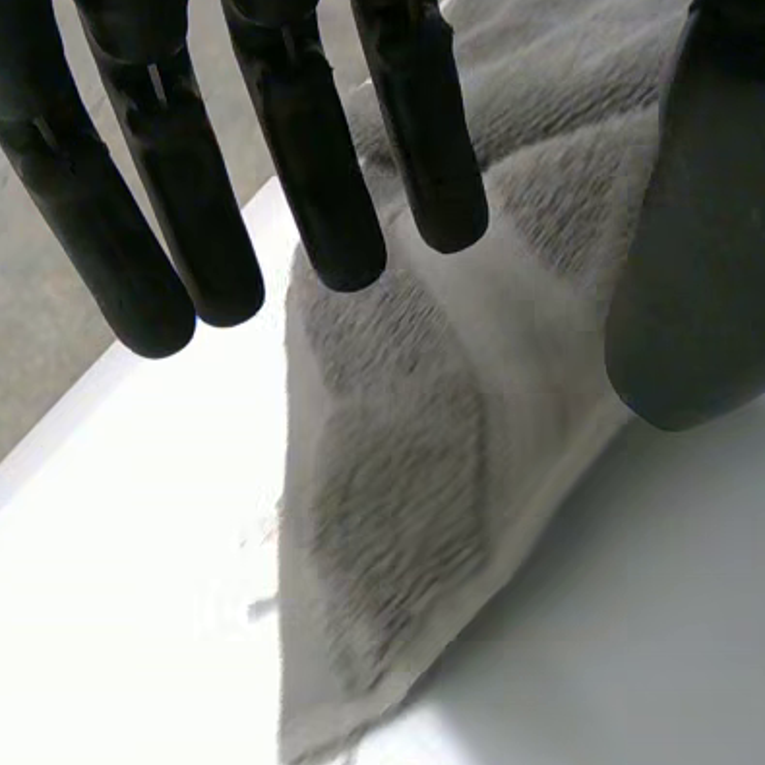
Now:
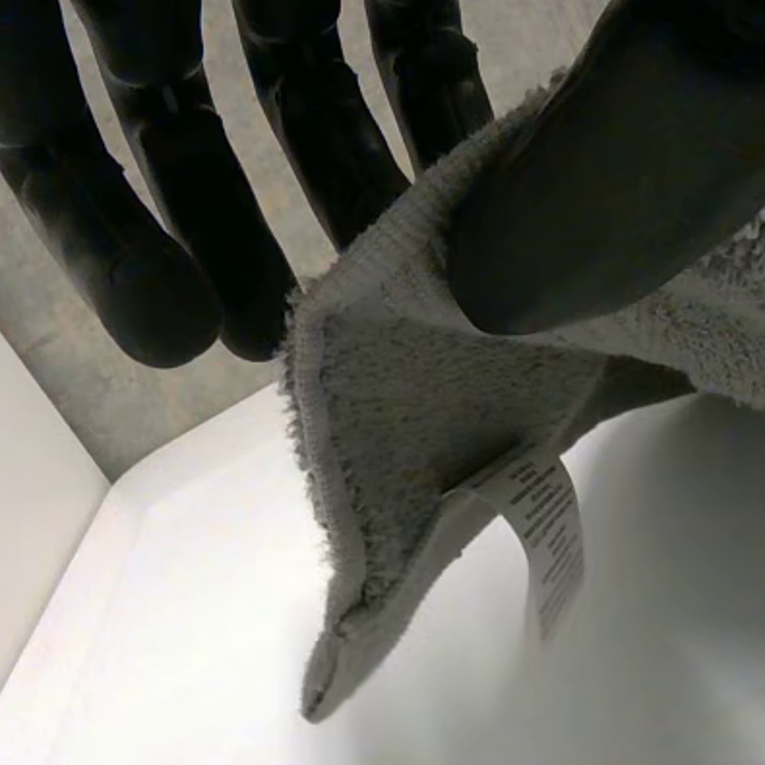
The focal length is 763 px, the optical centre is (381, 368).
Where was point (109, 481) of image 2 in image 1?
out of view
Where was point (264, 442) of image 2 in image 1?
[26, 487]
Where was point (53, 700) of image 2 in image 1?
out of view
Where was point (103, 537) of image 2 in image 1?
out of view
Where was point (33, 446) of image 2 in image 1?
out of view
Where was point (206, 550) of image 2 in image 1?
out of view
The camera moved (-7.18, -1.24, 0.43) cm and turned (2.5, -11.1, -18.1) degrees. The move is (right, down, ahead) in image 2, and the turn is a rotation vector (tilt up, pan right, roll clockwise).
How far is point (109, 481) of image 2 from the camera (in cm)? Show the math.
Same point in image 1: out of view, so can't triangulate
Estimated depth ~ 70.7 cm
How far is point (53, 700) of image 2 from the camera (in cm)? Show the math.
Same point in image 1: out of view, so can't triangulate
Estimated depth ~ 37.7 cm
